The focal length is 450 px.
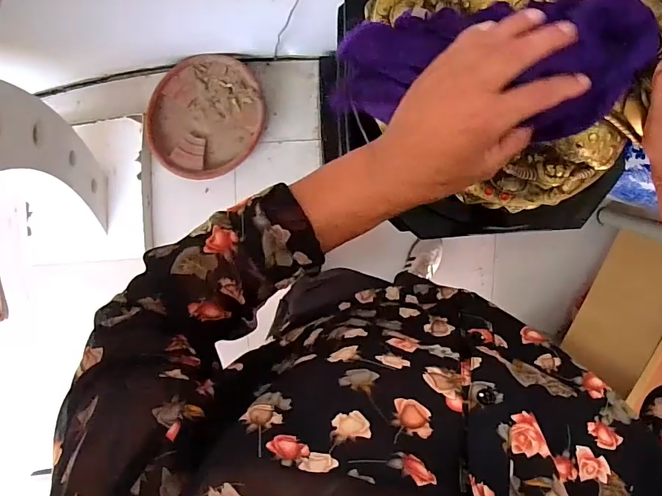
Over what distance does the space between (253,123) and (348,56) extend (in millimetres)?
927

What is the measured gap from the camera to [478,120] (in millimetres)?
265

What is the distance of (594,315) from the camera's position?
135.8cm

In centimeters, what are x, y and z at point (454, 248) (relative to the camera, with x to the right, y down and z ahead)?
(39.7, -0.1, 141.5)

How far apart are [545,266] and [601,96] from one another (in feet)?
4.063

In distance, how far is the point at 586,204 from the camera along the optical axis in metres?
0.567

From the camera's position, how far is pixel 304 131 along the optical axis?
1343 millimetres

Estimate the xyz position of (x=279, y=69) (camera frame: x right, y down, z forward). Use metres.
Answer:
(-0.175, -0.528, 1.265)

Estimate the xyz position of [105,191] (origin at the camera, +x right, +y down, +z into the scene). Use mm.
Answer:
(-695, -185, 1246)

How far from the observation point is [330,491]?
0.568 feet

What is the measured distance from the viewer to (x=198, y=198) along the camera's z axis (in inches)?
51.70

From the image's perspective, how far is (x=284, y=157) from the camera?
1.361m

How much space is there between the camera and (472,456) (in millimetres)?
200

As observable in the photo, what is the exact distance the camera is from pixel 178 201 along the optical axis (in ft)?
4.219
